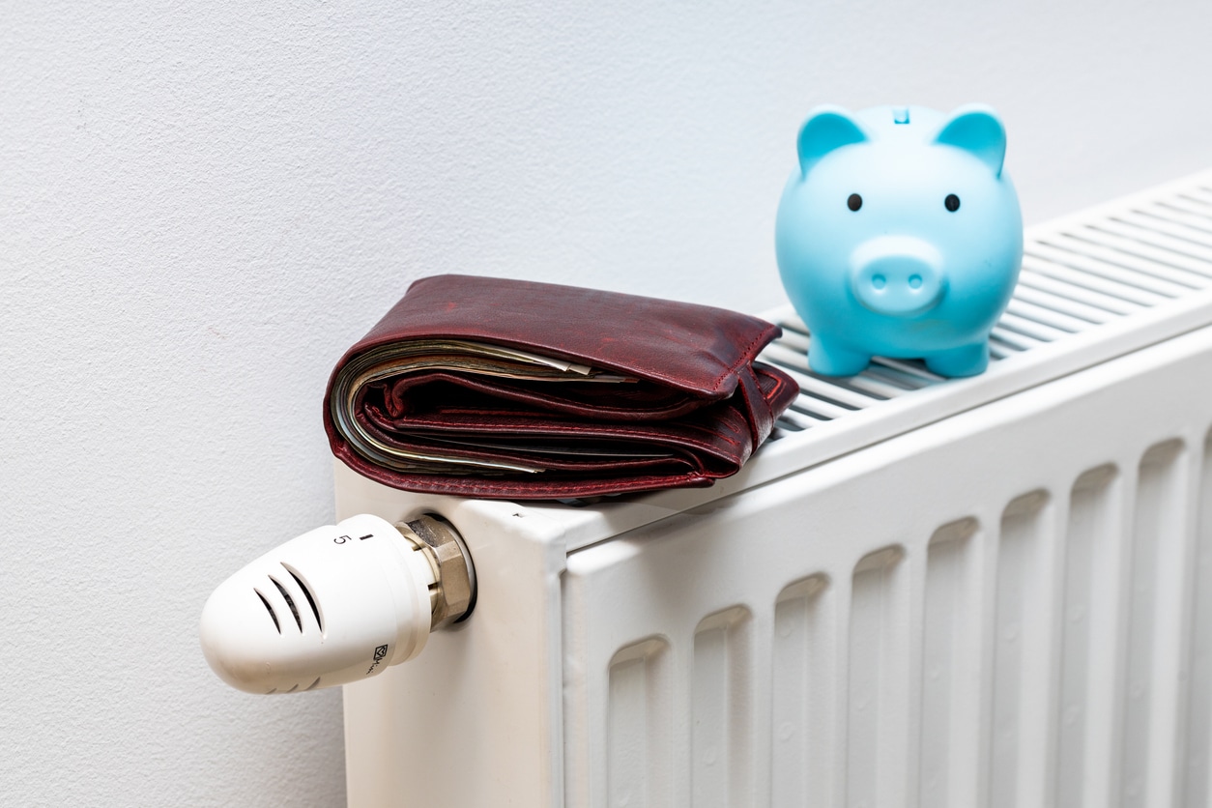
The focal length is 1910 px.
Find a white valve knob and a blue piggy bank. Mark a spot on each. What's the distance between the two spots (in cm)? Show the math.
White valve knob: pixel (335, 603), depth ≈ 46.1 cm
Blue piggy bank: pixel (901, 237), depth ≈ 50.4 cm
Gap in the image plane ≈ 17.0 cm
Depth gap = 50.4 - 46.1 = 4.3 cm
Distance = sqrt(gap in the image plane^2 + depth gap^2) = sqrt(17.0^2 + 4.3^2) = 17.5 cm
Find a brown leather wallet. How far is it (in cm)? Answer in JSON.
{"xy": [553, 391], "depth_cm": 47.2}
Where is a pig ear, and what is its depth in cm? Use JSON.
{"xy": [976, 134], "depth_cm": 51.4}
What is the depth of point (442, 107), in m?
0.551
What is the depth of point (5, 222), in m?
0.488
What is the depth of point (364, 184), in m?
0.541
